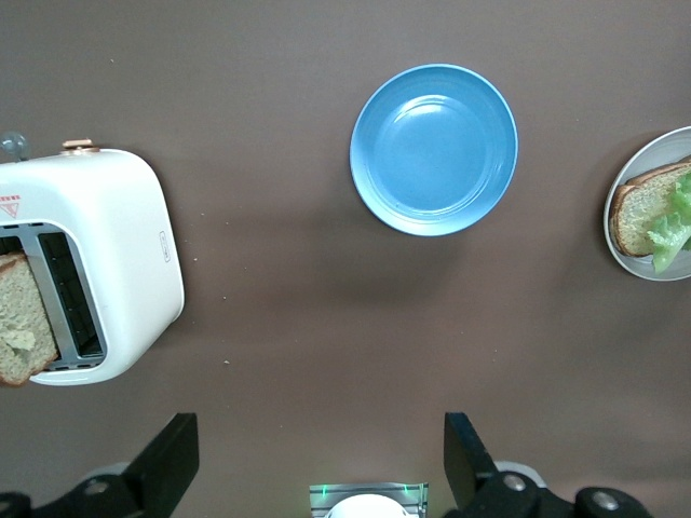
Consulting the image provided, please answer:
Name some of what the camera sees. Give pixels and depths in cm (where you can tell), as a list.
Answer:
- green lettuce leaf (676, 222)
- beige plate (656, 272): 55.3 cm
- white toaster (107, 260): 39.0 cm
- blue plate (435, 149): 51.0 cm

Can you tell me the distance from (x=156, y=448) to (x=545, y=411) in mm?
660

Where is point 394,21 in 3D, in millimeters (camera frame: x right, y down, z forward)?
(51, -274, 469)

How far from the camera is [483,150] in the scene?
50.8 cm

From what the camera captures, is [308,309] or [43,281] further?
[308,309]

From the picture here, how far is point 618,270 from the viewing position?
0.574 meters

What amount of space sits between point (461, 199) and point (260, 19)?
1.029ft

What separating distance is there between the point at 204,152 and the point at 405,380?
419 mm

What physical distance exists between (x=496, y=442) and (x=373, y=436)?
0.198 m

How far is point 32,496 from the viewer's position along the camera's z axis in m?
0.673

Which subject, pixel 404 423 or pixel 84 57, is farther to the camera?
pixel 404 423

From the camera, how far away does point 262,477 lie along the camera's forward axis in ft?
2.210

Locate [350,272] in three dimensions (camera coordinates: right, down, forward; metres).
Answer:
(0.002, 0.012, 0.564)

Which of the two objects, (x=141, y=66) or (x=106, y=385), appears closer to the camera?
(x=141, y=66)

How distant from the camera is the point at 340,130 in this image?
0.505 m

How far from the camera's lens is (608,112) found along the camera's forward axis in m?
0.506

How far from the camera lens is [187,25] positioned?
46.5cm

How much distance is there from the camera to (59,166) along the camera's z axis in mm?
374
